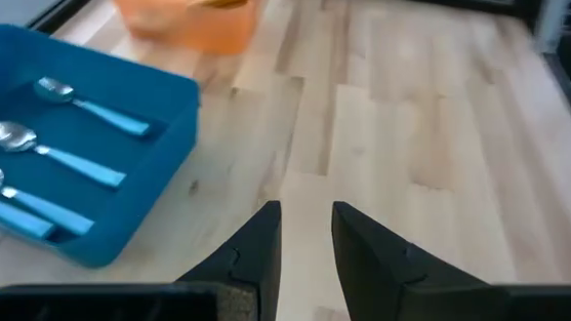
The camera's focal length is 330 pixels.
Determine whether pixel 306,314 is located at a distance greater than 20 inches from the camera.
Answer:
No
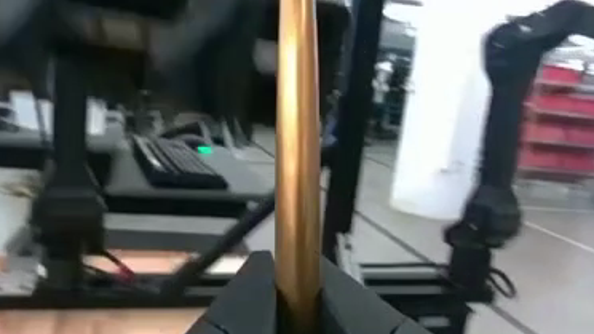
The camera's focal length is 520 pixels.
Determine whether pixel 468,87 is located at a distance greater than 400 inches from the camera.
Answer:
No
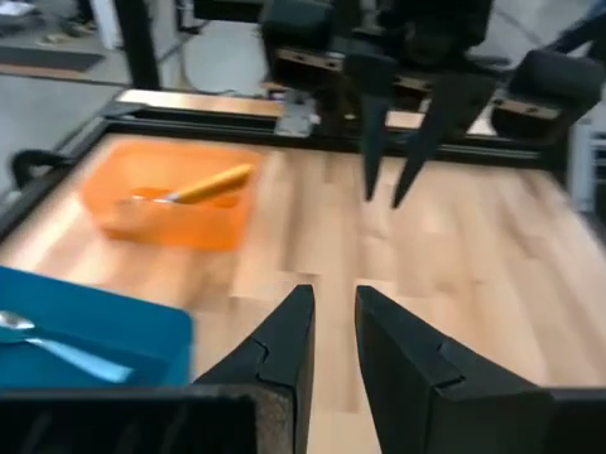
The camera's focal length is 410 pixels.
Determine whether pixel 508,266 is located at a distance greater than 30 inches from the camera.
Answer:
No
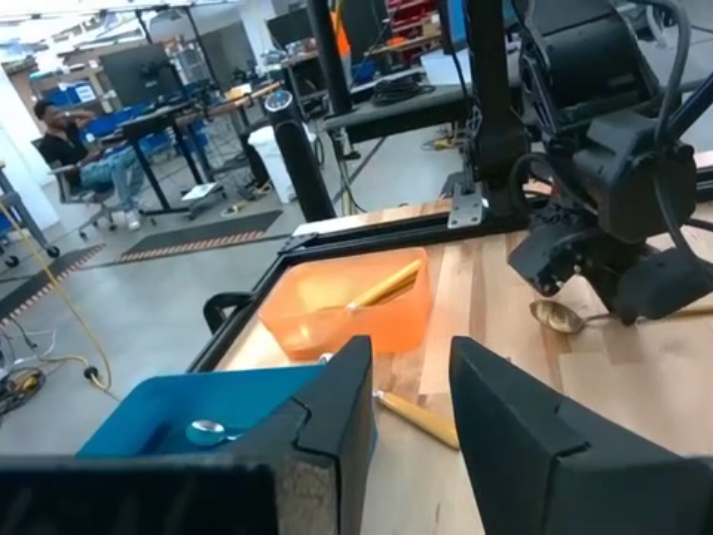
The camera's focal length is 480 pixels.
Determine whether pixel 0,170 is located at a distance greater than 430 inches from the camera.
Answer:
No
